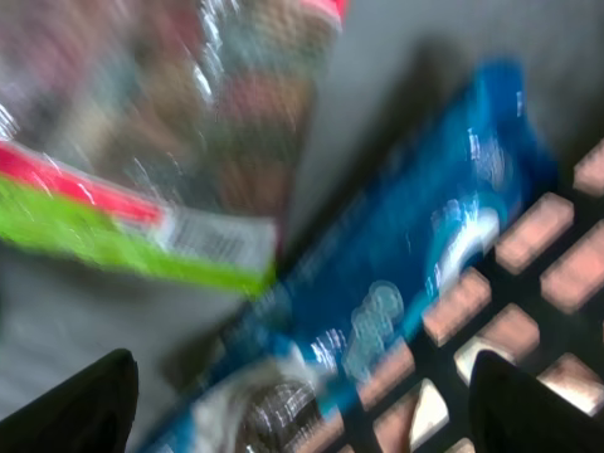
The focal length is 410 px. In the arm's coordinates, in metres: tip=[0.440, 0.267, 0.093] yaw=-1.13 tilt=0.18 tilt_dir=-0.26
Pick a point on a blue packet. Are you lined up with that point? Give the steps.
Blue packet: at (467, 174)
Spot straight below the gripper: (277, 276)
Error right in the picture ≈ 0.051 m
Error up in the picture ≈ 0.041 m
Picture right, in the arm's axes = (cos(yaw), sin(yaw)) = (cos(-1.13), sin(-1.13)) = (0.427, -0.904)
Picture up, in the arm's axes = (-sin(yaw), cos(yaw)) = (0.904, 0.427)
Move = error right × picture right + error up × picture up = 0.051 × (0.427, -0.904) + 0.041 × (0.904, 0.427) = (0.059, -0.029) m
Target = tip + move = (0.440, 0.267) + (0.059, -0.029) = (0.499, 0.238) m
Distance to move = √(0.059² + (-0.029)²) = 0.066 m
Lined up (within 0.02 m)? 0.066 ≥ 0.02, so no
